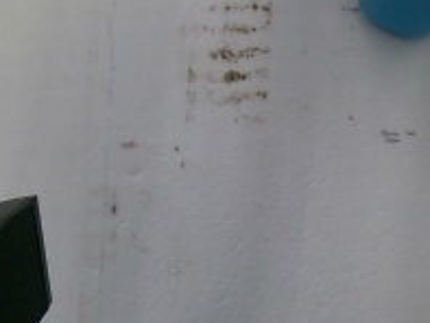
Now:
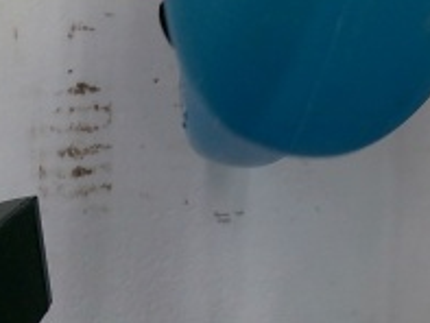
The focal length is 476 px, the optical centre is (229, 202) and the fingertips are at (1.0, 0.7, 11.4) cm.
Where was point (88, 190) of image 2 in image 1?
[241, 98]
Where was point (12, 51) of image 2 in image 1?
out of view
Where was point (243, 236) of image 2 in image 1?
[414, 160]
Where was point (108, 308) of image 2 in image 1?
[255, 231]
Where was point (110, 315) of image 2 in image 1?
[257, 239]
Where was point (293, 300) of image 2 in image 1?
out of view
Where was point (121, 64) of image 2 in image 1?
out of view
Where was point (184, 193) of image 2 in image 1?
[349, 106]
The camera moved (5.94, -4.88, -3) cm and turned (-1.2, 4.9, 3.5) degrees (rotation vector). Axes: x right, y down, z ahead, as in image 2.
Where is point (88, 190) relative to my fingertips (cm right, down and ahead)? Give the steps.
Same point in image 1: (241, 98)
Lens distortion: small
Corrected for the turn = (241, 98) rotated by (1.2, -4.9, -3.5) degrees = (194, 88)
Parallax in x = 194 - 88 = 106 px
Pixels from centre = 194 - 229 = -35 px
Depth = (focal length * move right - pixels from centre * move ahead) / parallax = (476 * 5.94 - (-35) * (-3)) / 106 = (2827.44 - 105) / 106 = 2722.44 / 106 = 25.7 cm
Right of the camera = (x - centre x) * depth / focal length = (88 - 229) * 25.7 / 476 = -7.6 cm
Down from the camera = (y - centre y) * depth / focal length = (190 - 202) * 25.7 / 476 = -0.6 cm
Offset = (right, down, depth) - fingertips = (-7.6, -0.6, 25.7) - (1.0, 0.7, 11.4) = (-8.6, -1.3, 14.3) cm
Is that point where the fingertips would close? no
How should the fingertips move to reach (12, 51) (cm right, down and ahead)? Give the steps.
Same point in image 1: out of view, so can't triangulate
Depth ≈ 25.8 cm
Right of the camera ≈ -11.9 cm
Down from the camera ≈ -8.3 cm
Offset = (right, down, depth) - fingertips = (-11.9, -8.3, 25.8) - (1.0, 0.7, 11.4) = (-12.9, -9.0, 14.4) cm
Is that point where the fingertips would close? no
